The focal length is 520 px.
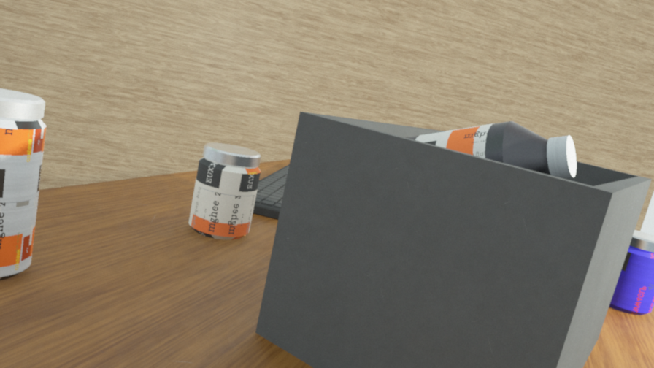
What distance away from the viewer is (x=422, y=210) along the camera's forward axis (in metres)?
0.311

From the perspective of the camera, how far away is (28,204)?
0.387 meters

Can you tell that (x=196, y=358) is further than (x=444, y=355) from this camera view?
Yes

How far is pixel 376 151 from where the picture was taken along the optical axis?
12.90 inches

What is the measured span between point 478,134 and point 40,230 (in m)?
0.413

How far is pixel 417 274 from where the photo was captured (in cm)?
31.4

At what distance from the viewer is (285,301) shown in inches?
14.76

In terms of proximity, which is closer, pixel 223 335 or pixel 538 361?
pixel 538 361

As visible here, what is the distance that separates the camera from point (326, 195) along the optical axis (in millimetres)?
351

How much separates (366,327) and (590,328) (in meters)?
0.189

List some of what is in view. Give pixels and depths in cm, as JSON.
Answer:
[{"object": "jar", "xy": [225, 191], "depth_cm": 56.5}]

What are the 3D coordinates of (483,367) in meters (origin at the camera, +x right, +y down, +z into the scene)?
(0.088, 0.104, 0.292)

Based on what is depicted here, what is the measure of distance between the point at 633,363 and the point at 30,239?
0.540 meters

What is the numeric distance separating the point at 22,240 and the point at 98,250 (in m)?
0.095

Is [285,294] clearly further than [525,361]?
Yes

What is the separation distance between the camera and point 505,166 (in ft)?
0.924

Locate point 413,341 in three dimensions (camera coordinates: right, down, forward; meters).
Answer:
(0.053, 0.096, 0.317)

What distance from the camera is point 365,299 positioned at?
1.101 ft
